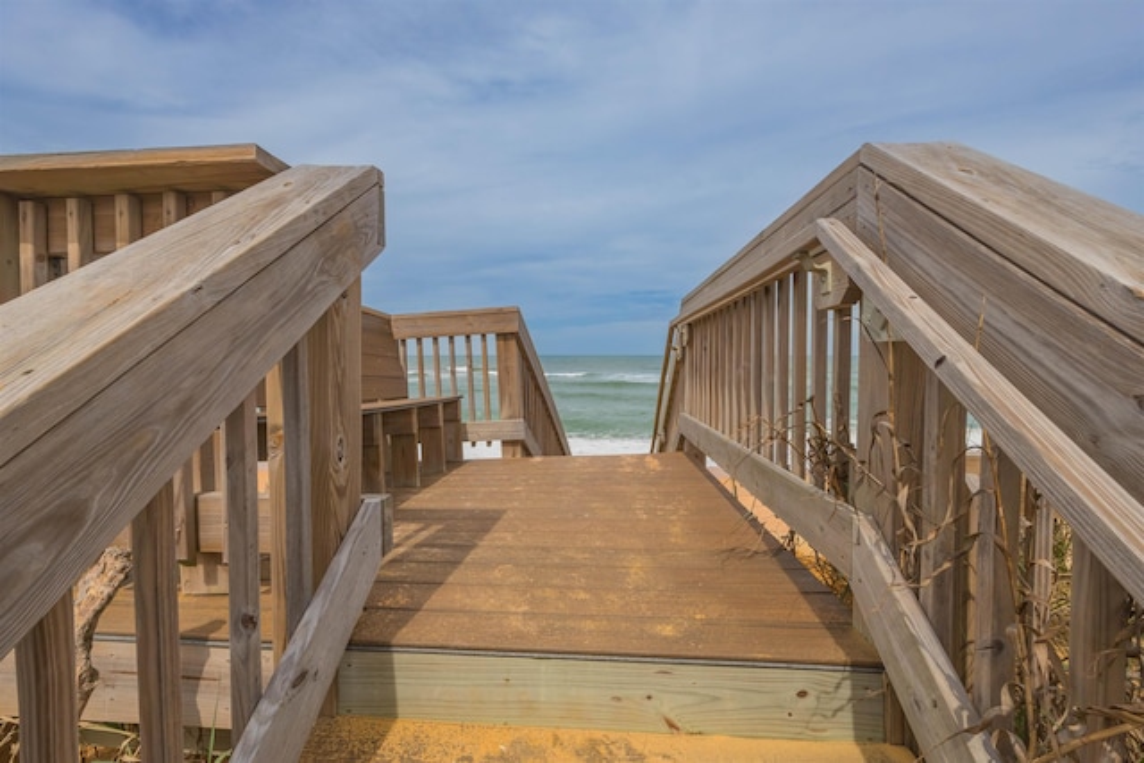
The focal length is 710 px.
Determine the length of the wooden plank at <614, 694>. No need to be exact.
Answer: 1.2 meters
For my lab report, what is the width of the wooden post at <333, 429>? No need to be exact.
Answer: 0.1 meters
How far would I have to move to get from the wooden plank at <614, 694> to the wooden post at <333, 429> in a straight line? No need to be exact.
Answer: 0.9 meters
